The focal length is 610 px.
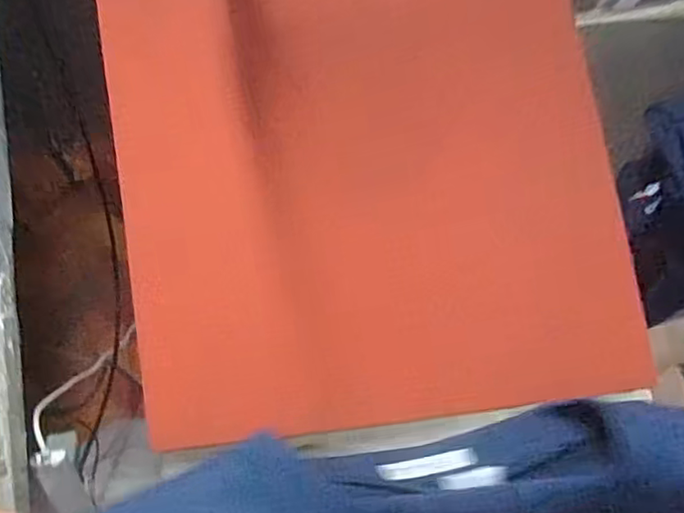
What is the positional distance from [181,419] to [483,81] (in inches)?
14.73

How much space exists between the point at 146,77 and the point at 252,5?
0.372 feet

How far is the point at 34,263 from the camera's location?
1.392 m

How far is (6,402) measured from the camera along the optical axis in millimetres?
566

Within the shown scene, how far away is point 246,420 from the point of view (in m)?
0.468

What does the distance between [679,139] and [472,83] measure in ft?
0.576

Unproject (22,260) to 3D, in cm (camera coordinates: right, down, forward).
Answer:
(-78.2, 0.7, 137.6)

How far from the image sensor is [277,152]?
1.734 feet

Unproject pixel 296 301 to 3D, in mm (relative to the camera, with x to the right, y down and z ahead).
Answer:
(-42, 40, 503)

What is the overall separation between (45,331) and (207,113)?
1.080 m

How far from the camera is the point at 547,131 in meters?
0.550

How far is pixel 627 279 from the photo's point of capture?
1.742 feet

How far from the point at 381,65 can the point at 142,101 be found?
208mm

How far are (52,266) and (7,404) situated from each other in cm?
93.8

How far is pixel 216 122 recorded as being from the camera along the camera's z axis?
0.541 m

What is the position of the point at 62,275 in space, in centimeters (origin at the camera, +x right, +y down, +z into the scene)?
(-70.3, 4.7, 142.2)

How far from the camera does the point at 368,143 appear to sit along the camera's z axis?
1.748 ft

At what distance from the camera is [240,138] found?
0.535 meters
